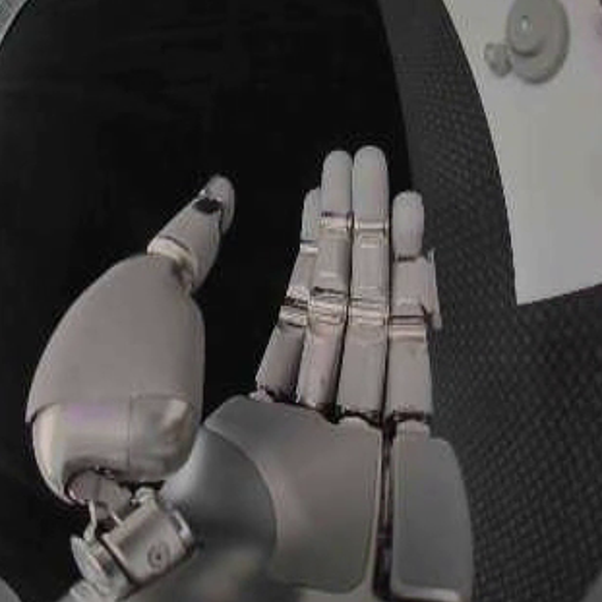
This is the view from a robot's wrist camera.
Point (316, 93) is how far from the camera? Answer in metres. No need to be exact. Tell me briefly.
The estimated depth of point (316, 93) from the camera is 0.71 m.
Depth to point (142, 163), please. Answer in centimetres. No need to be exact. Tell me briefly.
The depth of point (142, 163) is 61 cm.
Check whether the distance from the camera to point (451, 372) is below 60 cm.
Yes
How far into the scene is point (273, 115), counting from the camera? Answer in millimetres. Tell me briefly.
Point (273, 115) sits 686 mm from the camera.
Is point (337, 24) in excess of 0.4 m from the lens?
Yes
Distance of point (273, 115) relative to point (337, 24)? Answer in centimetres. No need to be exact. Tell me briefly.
Point (273, 115) lies at a distance from point (337, 24) of about 44 cm.
